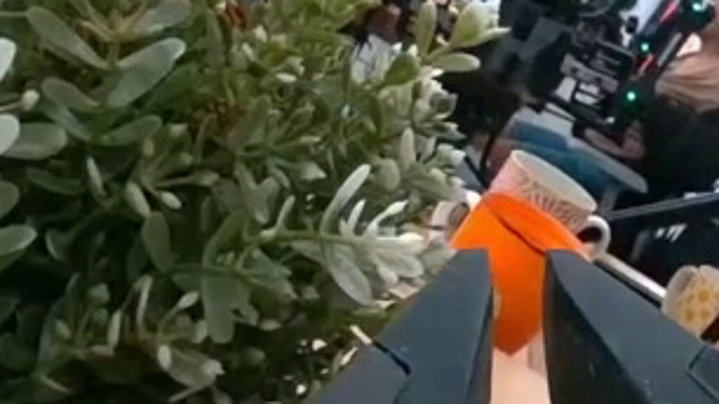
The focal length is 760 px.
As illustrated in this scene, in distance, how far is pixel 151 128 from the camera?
12.2 centimetres

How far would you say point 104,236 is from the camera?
126 millimetres

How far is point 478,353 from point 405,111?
7.7cm

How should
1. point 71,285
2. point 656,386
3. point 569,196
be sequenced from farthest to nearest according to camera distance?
point 569,196 → point 71,285 → point 656,386

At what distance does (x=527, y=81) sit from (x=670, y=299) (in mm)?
277

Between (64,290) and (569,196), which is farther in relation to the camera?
(569,196)

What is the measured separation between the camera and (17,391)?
0.13m

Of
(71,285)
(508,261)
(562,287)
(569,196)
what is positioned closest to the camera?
(562,287)

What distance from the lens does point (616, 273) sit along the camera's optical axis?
84.5 centimetres

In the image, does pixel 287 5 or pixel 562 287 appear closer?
pixel 562 287

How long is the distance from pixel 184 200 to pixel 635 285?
798mm

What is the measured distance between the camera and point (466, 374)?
68mm

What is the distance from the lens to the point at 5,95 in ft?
0.36

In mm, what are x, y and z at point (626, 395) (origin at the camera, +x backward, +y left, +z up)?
(-68, -24, -18)

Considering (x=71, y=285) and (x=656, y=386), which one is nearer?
(x=656, y=386)

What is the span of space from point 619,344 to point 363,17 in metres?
0.09

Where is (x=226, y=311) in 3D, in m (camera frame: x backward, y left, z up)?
(-0.118, 0.019, -0.016)

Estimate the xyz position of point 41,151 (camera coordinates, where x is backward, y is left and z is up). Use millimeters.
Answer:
(-115, 45, 7)

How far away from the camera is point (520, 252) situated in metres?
0.49

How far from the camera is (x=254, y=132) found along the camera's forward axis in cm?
12.7

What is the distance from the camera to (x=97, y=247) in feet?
0.41

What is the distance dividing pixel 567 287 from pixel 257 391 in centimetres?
6.9
